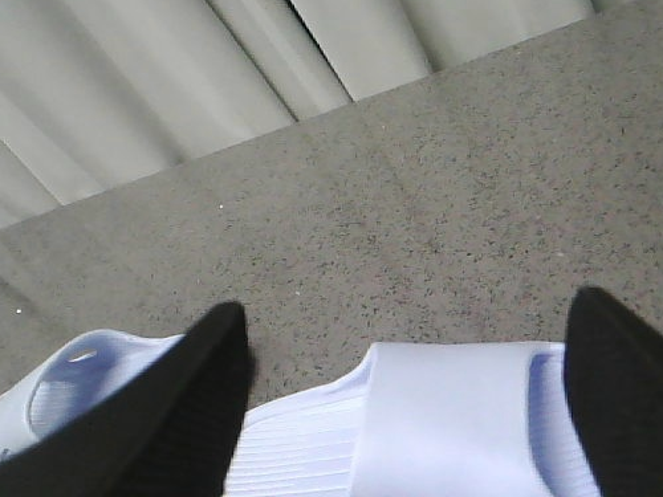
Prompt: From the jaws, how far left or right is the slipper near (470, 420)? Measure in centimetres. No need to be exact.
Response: Measured left/right from the fingertips, the slipper near (470, 420) sits 3 cm to the right.

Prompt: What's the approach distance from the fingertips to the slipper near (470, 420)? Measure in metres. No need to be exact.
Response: In the gripper's forward direction, the gap from the tips to the slipper near (470, 420) measures 0.13 m.

